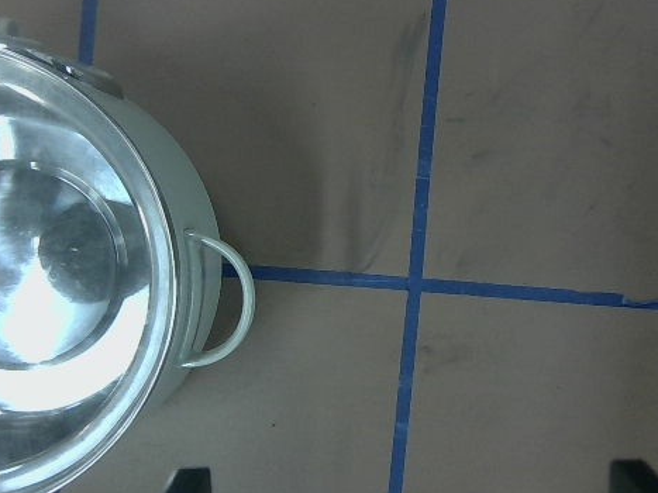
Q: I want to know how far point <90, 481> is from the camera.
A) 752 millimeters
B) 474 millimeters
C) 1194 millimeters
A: B
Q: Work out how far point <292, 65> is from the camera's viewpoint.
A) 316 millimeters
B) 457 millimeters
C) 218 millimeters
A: B
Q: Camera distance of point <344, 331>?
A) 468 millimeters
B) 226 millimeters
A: A
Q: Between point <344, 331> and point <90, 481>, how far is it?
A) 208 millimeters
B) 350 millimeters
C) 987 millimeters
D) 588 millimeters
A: A
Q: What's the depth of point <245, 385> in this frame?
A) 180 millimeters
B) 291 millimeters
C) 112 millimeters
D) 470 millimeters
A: D
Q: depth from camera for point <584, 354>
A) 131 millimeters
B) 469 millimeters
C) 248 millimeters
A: B
